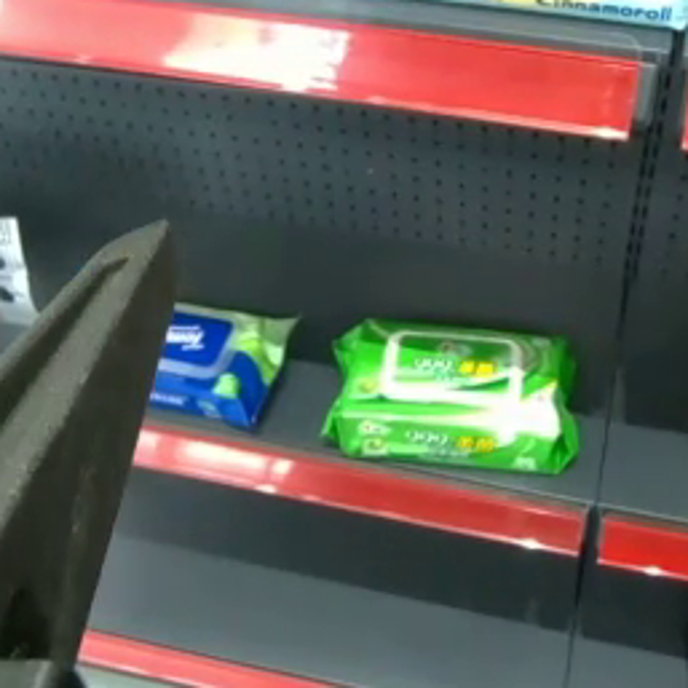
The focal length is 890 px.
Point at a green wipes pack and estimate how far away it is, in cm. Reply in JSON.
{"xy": [451, 397], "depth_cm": 70.5}
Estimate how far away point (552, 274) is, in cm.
77.3
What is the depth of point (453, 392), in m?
0.708
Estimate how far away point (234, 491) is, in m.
1.075
